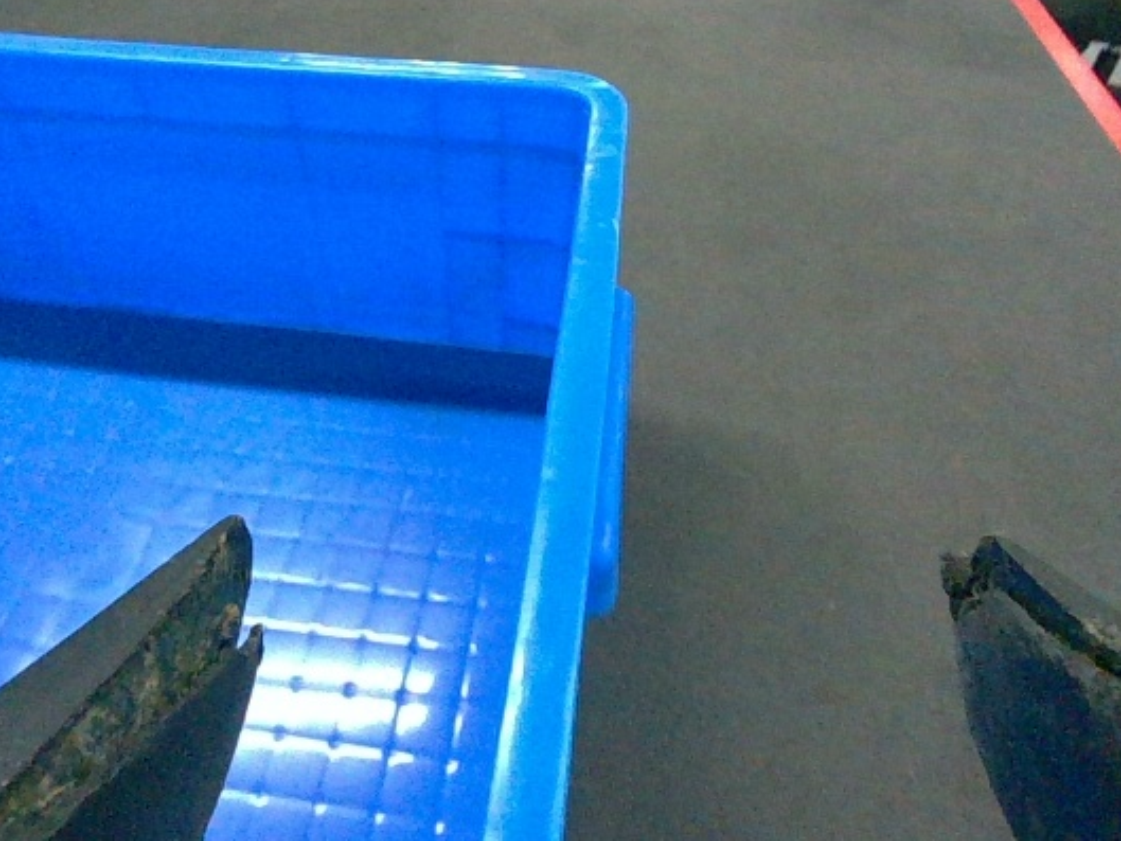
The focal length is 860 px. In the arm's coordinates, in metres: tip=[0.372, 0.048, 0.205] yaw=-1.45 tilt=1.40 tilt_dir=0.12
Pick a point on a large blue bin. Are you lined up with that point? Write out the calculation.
Large blue bin: pixel (361, 380)
Where the gripper would land if lowered straight down: (564, 828)
Gap right in the picture ≈ -0.092 m
Gap up in the picture ≈ 0.261 m
Picture right, in the arm's axes = (cos(yaw), sin(yaw)) = (cos(-1.45), sin(-1.45)) = (0.121, -0.993)
Picture up, in the arm's axes = (-sin(yaw), cos(yaw)) = (0.993, 0.121)
Move = gap right × picture right + gap up × picture up = -0.092 × (0.121, -0.993) + 0.261 × (0.993, 0.121) = (0.248, 0.123) m
Goal = tip + move = (0.372, 0.048) + (0.248, 0.123) = (0.620, 0.171) m
Length of the move = √(0.248² + 0.123²) = 0.277 m
Lined up (within 0.02 m)? 0.277 ≥ 0.02, so no
